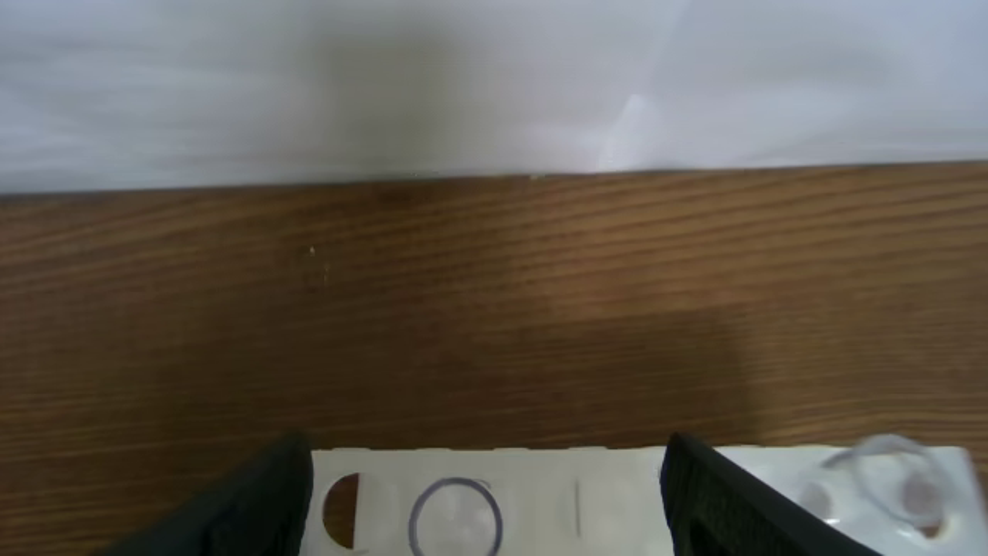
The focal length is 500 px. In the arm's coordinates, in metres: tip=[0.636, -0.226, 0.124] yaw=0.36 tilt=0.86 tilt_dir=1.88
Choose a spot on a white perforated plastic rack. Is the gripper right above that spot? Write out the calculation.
White perforated plastic rack: at (434, 487)
Going straight down, the gripper lands at: (469, 476)
Gap right in the picture ≈ -0.014 m
Gap up in the picture ≈ -0.004 m
Picture right, in the arm's axes = (cos(yaw), sin(yaw)) = (cos(0.36), sin(0.36)) = (0.936, 0.352)
Picture up, in the arm's axes = (-sin(yaw), cos(yaw)) = (-0.352, 0.936)
Move = gap right × picture right + gap up × picture up = -0.014 × (0.936, 0.352) + (-0.004) × (-0.352, 0.936) = (-0.012, -0.009) m
New position = tip + move = (0.636, -0.226) + (-0.012, -0.009) = (0.624, -0.235) m
Distance to move = √((-0.012)² + (-0.009)²) = 0.015 m
Lined up (within 0.02 m)? 0.015 < 0.02, so yes
